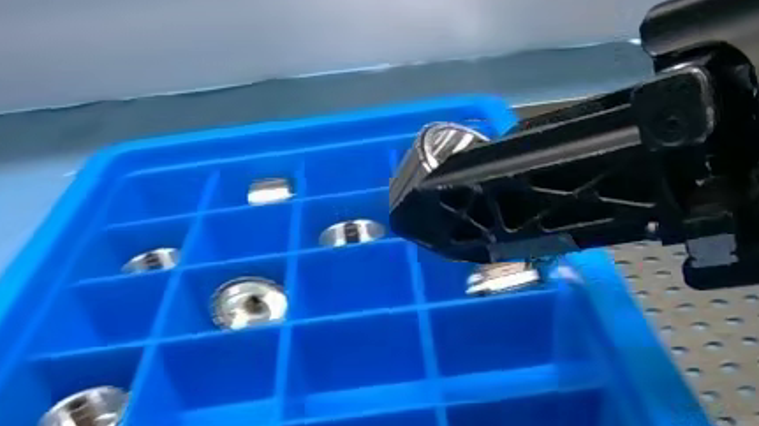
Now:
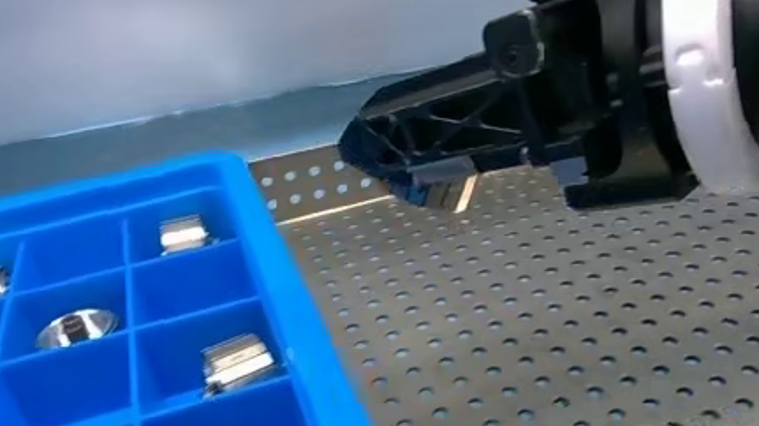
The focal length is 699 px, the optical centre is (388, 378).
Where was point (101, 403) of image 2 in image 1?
[371, 298]
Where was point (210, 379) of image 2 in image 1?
[480, 286]
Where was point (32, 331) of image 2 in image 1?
[316, 230]
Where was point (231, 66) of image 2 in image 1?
[474, 21]
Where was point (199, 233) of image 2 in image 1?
hidden
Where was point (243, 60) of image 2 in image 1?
[486, 17]
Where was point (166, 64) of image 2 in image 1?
[414, 15]
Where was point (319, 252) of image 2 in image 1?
hidden
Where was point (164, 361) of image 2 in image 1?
[432, 268]
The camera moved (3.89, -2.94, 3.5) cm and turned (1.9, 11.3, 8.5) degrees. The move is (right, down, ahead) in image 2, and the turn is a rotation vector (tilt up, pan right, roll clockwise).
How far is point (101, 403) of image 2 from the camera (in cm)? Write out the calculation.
Match in image 1: (371, 298)
Lens distortion: small
Corrected for the turn = (371, 298) rotated by (-1.9, -11.3, -8.5) degrees = (221, 333)
Disparity in x = 221 - 101 = 120 px
Pixels from centre = 221 - 388 = -167 px
Depth = (focal length · move right - pixels from centre · move ahead) / disparity = (699 · 3.89 - (-167) · 3.5) / 120 = (2719.11 - (-584.5)) / 120 = 3303.61 / 120 = 27.5 cm
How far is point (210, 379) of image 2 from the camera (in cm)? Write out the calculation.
Match in image 1: (480, 286)
Lens distortion: small
Corrected for the turn = (480, 286) rotated by (-1.9, -11.3, -8.5) degrees = (329, 308)
Disparity in x = 329 - 210 = 119 px
Pixels from centre = 329 - 388 = -59 px
Depth = (focal length · move right - pixels from centre · move ahead) / disparity = (699 · 3.89 - (-59) · 3.5) / 119 = (2719.11 - (-206.5)) / 119 = 2925.61 / 119 = 24.6 cm
